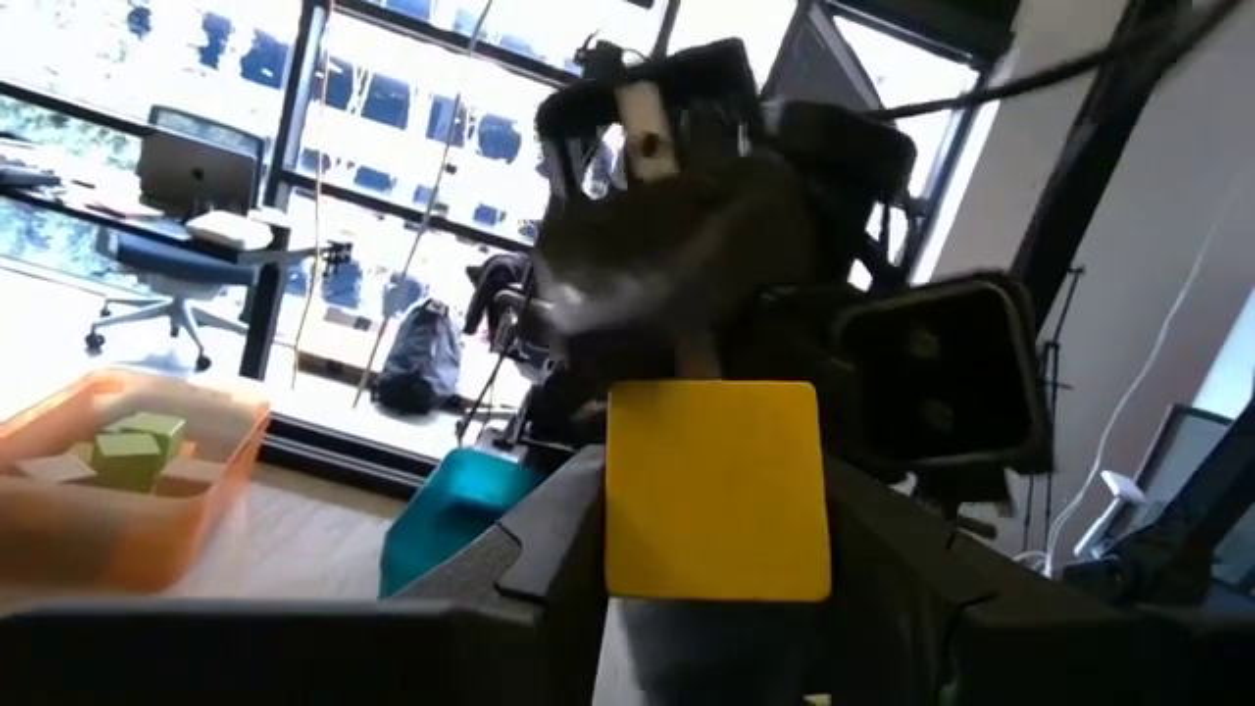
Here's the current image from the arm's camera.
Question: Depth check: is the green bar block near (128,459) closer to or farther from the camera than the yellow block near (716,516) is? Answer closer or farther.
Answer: Farther

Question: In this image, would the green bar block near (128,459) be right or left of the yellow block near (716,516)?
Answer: Left

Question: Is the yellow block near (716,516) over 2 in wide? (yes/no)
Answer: No

